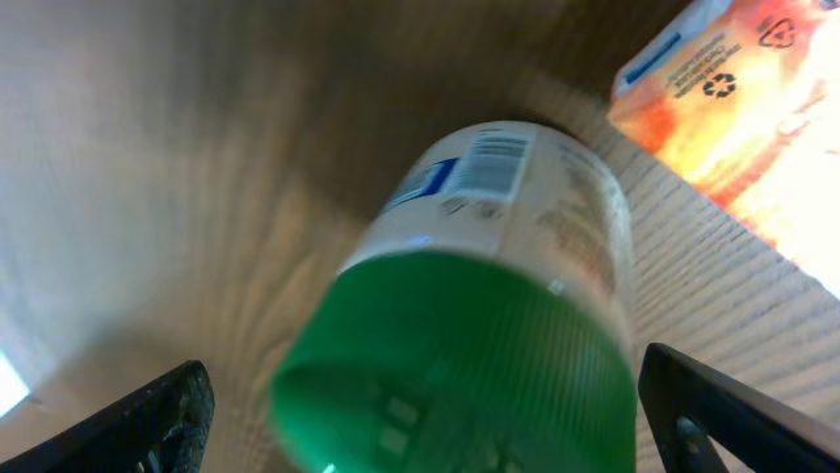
Getting the TCP in line with the orange box at pixel (x=735, y=92) takes 6 centimeters right and 6 centimeters up.
Seen from the wrist camera, the green cap at pixel (x=446, y=368) sits off the gripper axis vertically, at 3 centimeters up.
For the fingertips to be even with the white bottle at pixel (x=525, y=212), the arm must advance 1 centimeter.
